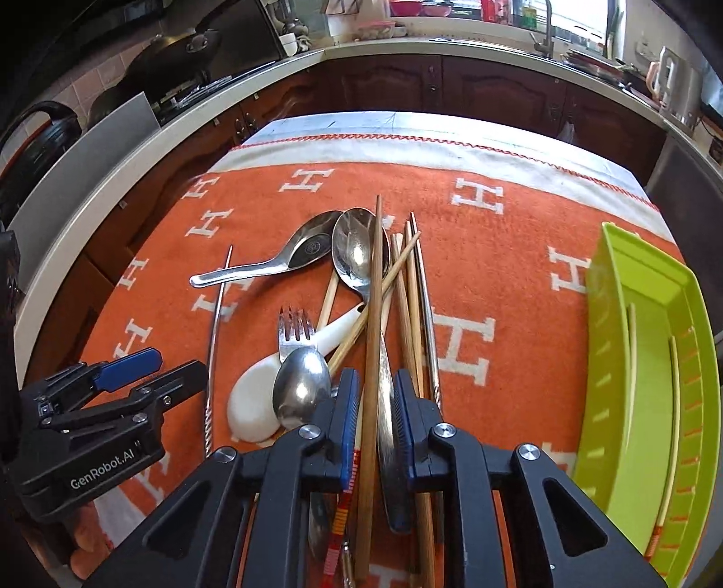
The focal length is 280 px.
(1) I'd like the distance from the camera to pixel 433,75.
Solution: Around 56.4 cm.
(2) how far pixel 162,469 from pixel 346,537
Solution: Around 13.4 cm.
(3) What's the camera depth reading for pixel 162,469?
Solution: Around 12.6 cm.
